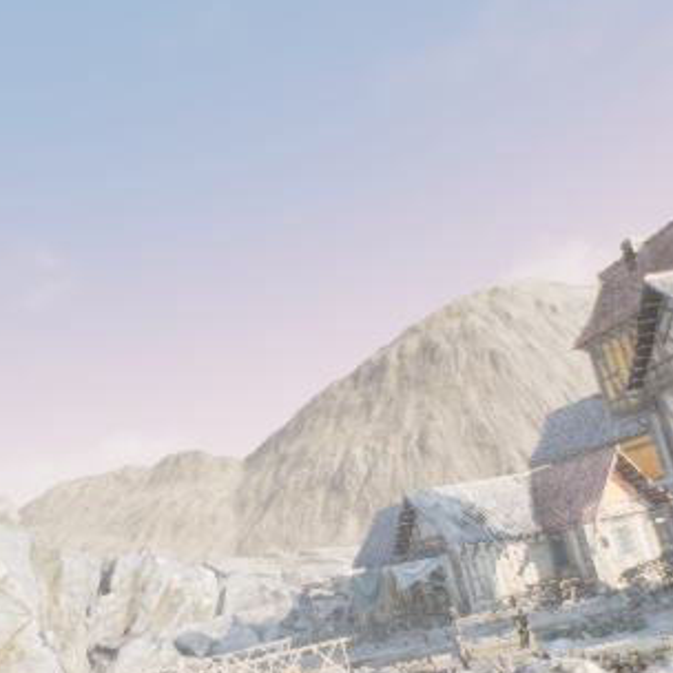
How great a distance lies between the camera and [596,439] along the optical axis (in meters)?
39.4

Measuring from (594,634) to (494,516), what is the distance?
13.5m

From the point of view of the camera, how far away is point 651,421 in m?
28.3

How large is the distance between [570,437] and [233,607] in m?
21.7

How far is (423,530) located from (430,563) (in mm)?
2913

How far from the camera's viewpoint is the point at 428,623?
33014 mm

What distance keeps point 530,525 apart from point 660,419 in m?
12.1

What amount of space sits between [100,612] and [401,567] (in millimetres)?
18408

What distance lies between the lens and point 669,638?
1888cm

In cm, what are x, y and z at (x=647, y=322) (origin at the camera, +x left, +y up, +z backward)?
(-925, 6, -2427)

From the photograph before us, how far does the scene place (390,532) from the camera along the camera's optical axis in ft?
129

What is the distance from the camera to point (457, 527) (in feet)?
110

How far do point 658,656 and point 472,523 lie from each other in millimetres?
19284

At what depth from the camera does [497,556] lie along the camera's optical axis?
110 ft

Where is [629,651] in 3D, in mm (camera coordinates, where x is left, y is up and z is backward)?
(-6826, -7586, -17044)

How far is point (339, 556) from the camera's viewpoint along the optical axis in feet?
185

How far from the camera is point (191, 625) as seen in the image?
36.8m

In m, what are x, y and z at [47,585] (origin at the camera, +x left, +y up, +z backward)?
(16.95, -14.64, -37.62)
